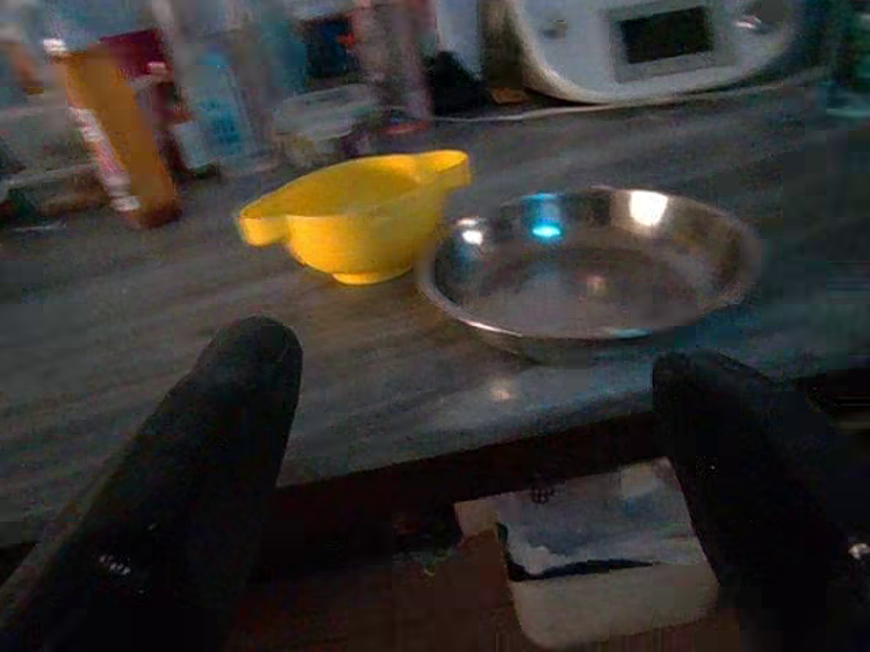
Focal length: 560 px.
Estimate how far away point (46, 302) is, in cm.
39.6
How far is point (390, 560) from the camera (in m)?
0.95
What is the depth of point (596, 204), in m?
0.31
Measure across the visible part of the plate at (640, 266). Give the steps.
True span ≈ 14.9 cm
Edges: (424, 292), (762, 253)
Apparent span = √((762 - 424)² + (292 - 253)²) = 340 px
